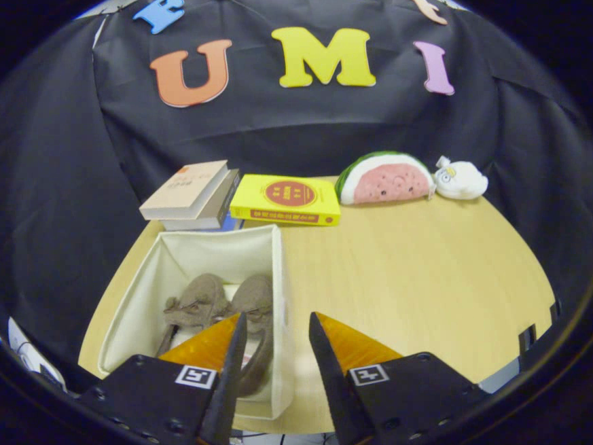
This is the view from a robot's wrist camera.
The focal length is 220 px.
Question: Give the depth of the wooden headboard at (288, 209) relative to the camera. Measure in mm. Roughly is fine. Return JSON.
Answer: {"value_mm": null}

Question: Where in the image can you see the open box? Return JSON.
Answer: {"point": [162, 276]}

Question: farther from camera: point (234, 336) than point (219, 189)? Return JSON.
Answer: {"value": false}

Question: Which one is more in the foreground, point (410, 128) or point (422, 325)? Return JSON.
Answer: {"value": "point (422, 325)"}

